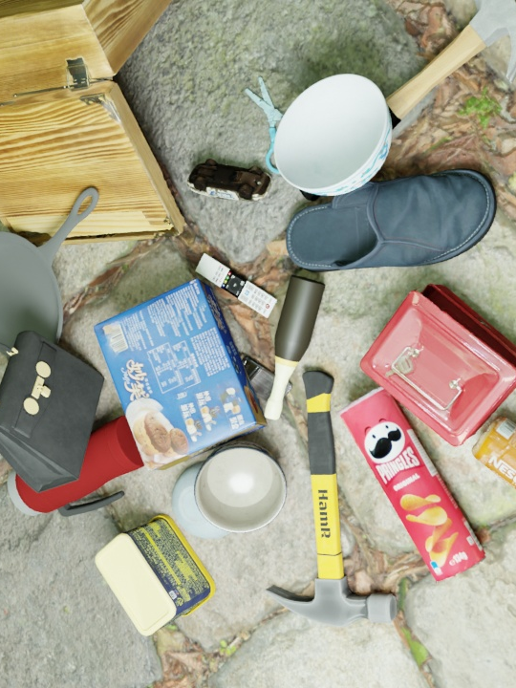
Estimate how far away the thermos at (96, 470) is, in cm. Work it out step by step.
Edge pixels: (13, 502), (133, 438)
Real span across the view ≈ 19.2 cm
Apparent span = √((133 - 13)² + (502 - 438)²) = 136 px
Focal length ≈ 880 px
Distance = focal length · real span / apparent span = 880 · 19.2 / 136 = 124.2 cm
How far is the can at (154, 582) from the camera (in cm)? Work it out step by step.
Edge pixels: (127, 531), (182, 616)
Real span across the view ≈ 13.5 cm
Apparent span = √((182 - 127)² + (616 - 531)²) = 101 px
Distance = focal length · real span / apparent span = 880 · 13.5 / 101 = 117.6 cm
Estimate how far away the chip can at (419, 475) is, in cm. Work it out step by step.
Edge pixels: (363, 395), (464, 571)
Real span across the view ≈ 24.1 cm
Apparent span = √((464 - 363)² + (571 - 395)²) = 203 px
Distance = focal length · real span / apparent span = 880 · 24.1 / 203 = 104.5 cm
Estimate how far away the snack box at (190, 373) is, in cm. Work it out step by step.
Edge pixels: (145, 301), (206, 450)
Real span across the view ≈ 20.7 cm
Apparent span = √((206 - 145)² + (450 - 301)²) = 161 px
Distance = focal length · real span / apparent span = 880 · 20.7 / 161 = 113.1 cm
